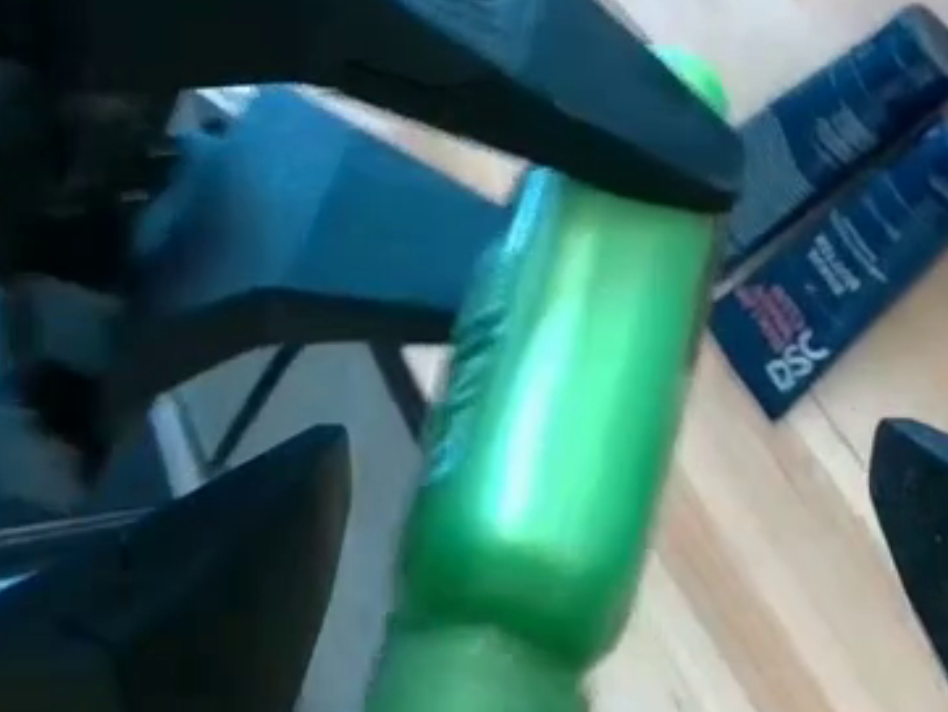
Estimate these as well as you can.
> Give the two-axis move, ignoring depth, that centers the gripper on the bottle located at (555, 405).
11 millimetres left, 17 millimetres up
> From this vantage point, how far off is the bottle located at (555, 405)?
approx. 89 millimetres
